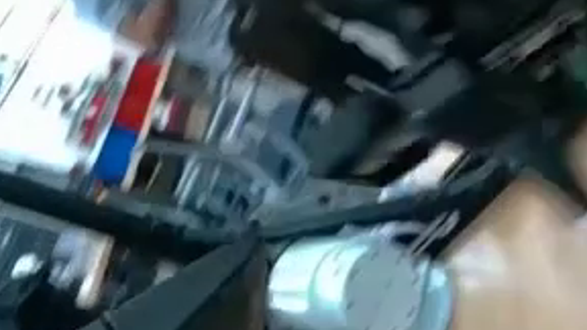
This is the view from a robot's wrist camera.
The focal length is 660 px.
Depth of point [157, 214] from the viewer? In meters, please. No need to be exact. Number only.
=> 0.8
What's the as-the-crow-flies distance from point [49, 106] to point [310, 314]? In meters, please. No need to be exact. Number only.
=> 3.6
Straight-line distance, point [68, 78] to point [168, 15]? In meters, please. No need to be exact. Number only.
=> 1.8
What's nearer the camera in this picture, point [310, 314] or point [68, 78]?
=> point [310, 314]
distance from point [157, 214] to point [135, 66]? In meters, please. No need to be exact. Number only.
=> 3.5
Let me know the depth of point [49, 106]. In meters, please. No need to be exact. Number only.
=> 3.9
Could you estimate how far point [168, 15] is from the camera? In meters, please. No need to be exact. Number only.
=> 2.5
